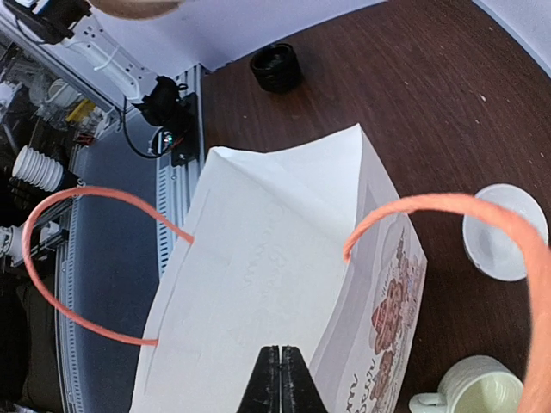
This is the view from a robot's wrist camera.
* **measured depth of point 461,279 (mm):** 326
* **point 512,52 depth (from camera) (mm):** 391
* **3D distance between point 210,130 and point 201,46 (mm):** 268
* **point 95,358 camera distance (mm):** 501
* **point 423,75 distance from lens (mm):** 449
